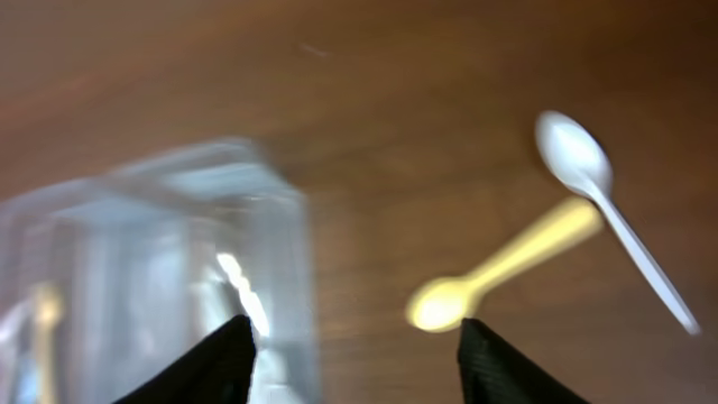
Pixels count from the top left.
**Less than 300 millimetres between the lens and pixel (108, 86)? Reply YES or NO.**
NO

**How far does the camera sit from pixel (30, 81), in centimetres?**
about 47.7 centimetres

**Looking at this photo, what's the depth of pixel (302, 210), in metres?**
about 0.334 metres

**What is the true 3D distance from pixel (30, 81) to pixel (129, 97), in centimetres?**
about 17.2 centimetres

